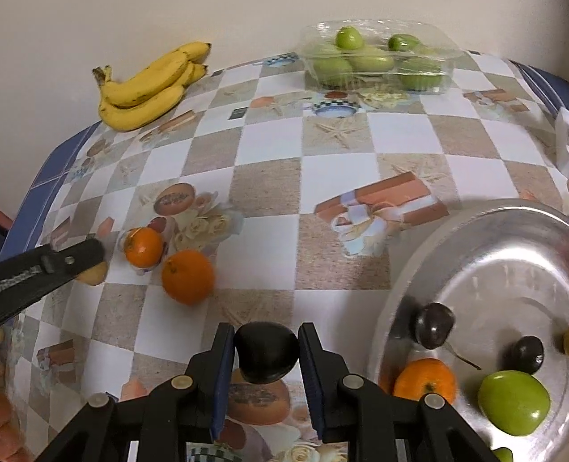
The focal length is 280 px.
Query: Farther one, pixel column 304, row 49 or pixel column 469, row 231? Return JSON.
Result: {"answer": "pixel column 304, row 49"}
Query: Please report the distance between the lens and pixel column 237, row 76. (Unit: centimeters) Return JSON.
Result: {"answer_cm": 37.7}
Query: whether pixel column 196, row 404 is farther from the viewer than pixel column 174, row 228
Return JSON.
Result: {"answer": false}
